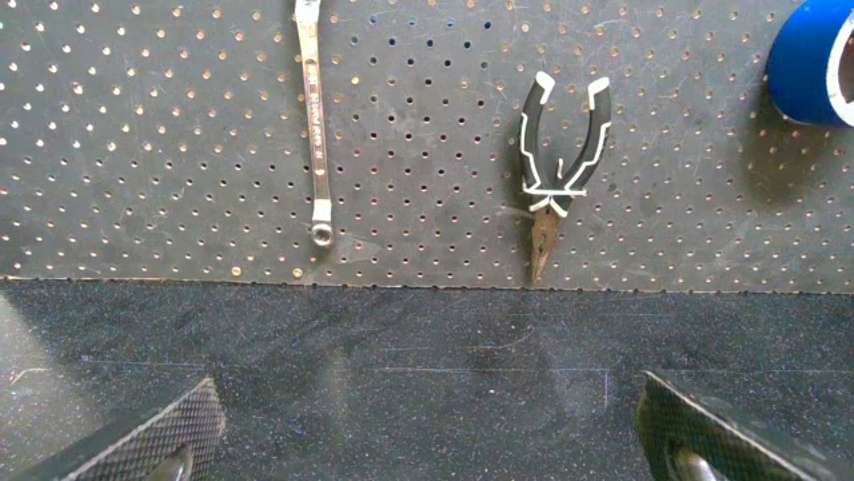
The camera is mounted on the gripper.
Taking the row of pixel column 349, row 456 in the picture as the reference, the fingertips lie above it.
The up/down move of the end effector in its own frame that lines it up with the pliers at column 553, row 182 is 36 millimeters down.
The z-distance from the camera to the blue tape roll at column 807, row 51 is 280 millimeters.
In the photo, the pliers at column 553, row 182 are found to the right of the gripper.
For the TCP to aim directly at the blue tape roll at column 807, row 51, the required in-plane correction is 238 millimeters to the right and 60 millimeters up.
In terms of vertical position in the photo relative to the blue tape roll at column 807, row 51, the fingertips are further down.
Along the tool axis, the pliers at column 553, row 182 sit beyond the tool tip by 260 millimeters.
